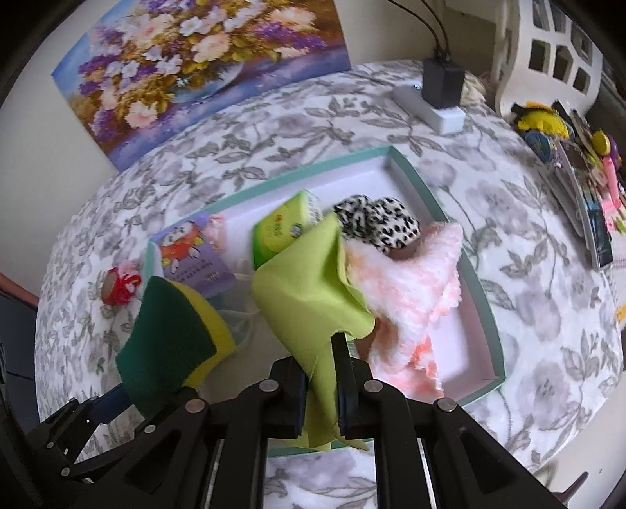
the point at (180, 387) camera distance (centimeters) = 11.7
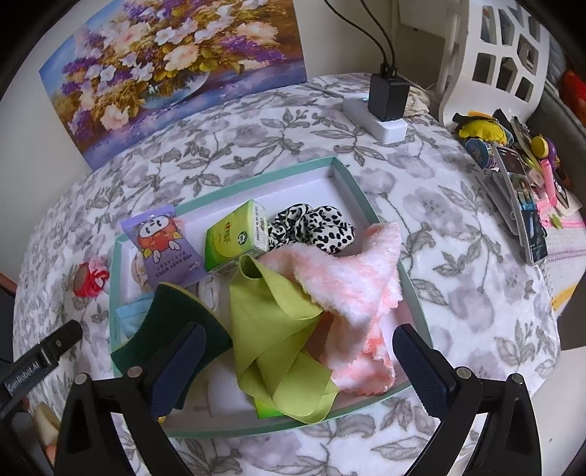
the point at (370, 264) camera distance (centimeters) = 13.0
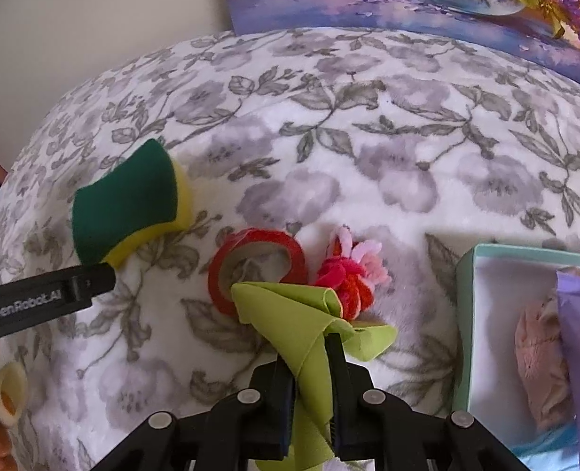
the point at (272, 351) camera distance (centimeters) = 15.1
